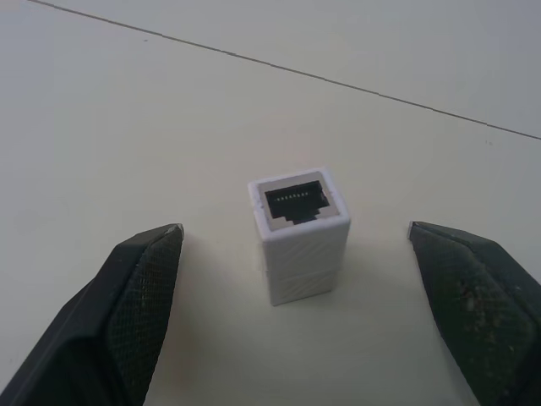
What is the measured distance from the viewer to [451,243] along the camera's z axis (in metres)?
0.078

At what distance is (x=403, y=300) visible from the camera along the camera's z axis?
0.305ft

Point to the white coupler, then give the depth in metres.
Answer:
(300, 221), 0.076 metres

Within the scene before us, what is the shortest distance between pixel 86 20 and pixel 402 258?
0.662ft

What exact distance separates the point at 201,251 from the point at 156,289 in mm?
25

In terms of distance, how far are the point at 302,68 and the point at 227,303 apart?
116mm

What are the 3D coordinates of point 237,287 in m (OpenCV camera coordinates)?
(-0.010, 0.024, 0.095)

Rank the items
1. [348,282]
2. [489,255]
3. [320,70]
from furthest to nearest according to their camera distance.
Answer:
[320,70] > [348,282] > [489,255]

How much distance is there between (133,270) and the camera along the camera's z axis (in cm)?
6.6

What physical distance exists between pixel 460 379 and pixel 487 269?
1.41 inches

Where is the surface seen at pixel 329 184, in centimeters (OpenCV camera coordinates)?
(1.4, -0.5, 7.9)

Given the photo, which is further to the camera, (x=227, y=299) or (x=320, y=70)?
(x=320, y=70)

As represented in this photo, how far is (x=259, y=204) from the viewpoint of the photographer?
7.8cm

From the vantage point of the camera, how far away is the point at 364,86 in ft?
0.494

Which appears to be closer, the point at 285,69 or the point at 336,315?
the point at 336,315

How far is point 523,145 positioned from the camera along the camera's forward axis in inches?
5.08

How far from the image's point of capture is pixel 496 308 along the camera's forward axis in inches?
2.45

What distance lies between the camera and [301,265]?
82 millimetres
